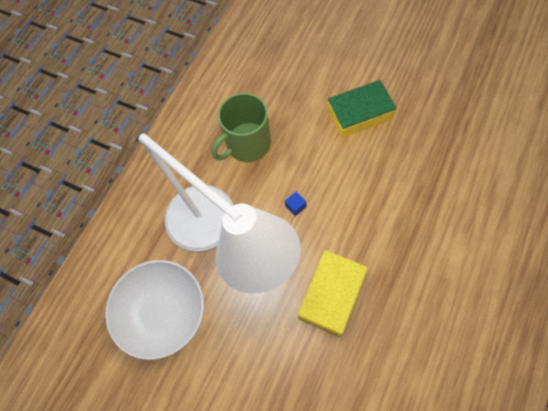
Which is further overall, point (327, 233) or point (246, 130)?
point (246, 130)

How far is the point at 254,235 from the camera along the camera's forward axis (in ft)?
1.83

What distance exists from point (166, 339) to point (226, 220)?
0.997 ft

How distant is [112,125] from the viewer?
1922 millimetres

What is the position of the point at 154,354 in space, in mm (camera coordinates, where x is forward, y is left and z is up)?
(738, 183, -228)

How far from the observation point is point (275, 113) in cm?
92.6

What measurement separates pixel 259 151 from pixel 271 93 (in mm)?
145

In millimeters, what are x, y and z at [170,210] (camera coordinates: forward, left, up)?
(841, 179, -9)

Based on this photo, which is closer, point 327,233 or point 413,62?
point 327,233

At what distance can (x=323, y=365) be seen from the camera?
0.75 metres

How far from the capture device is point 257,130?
80.4 centimetres

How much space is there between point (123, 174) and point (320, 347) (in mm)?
469

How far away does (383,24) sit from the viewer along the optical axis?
992 mm

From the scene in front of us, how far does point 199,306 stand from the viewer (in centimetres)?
76.7

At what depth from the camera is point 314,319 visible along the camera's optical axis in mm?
736

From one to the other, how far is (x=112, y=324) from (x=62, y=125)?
1410mm

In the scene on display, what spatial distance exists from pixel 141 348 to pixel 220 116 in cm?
39.8

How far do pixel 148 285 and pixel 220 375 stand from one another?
189mm

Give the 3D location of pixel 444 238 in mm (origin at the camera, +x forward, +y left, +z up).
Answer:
(813, -286, -55)

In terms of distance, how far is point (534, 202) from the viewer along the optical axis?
0.83m

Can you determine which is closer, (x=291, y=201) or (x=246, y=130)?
(x=291, y=201)
